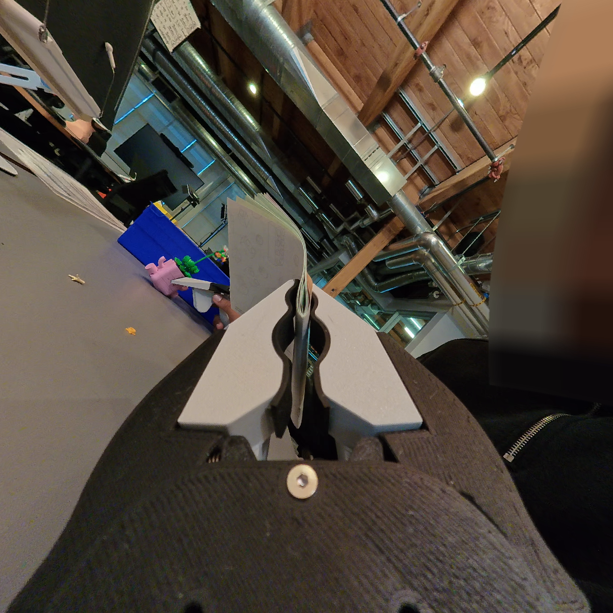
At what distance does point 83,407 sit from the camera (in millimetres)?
141

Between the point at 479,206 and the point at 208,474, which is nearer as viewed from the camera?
the point at 208,474

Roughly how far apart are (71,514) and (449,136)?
11.892 ft

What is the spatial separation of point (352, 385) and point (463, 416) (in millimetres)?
29

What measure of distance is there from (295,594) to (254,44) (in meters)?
3.730

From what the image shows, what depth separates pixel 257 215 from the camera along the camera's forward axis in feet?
0.463

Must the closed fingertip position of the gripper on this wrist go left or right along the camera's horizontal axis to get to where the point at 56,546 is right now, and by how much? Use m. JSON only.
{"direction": "left", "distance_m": 0.046}

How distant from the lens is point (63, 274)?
242 millimetres

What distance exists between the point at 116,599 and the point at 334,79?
419.9 cm

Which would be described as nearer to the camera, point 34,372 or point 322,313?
point 322,313

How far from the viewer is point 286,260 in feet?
0.471

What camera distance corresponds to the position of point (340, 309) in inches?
4.22

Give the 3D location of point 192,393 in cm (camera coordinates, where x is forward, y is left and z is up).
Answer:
(7.2, 3.2, -2.4)

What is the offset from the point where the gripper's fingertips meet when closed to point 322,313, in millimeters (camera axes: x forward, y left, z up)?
(-47, -7, -17)

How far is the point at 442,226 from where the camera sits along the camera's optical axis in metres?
3.499

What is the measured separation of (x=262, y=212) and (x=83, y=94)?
1.222ft

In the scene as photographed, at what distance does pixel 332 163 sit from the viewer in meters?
3.982

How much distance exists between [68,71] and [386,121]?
11.917 ft

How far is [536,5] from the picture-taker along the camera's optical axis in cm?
170.9

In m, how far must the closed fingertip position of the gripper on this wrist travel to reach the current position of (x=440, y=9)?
2.809

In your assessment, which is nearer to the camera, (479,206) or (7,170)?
(7,170)

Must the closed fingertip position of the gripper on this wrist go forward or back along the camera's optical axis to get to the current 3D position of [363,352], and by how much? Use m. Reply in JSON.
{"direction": "back", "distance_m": 0.067}

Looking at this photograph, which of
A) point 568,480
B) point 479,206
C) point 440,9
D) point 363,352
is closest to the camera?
point 363,352

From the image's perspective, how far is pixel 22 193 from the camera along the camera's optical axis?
31.6 centimetres

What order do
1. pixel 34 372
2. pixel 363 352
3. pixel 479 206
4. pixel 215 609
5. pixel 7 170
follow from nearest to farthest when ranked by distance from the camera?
pixel 215 609 < pixel 363 352 < pixel 34 372 < pixel 7 170 < pixel 479 206

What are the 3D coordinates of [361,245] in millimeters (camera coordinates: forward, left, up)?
(4528, -975, 1071)

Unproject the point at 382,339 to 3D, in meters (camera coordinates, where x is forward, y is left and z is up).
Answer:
(0.091, -0.027, -0.012)
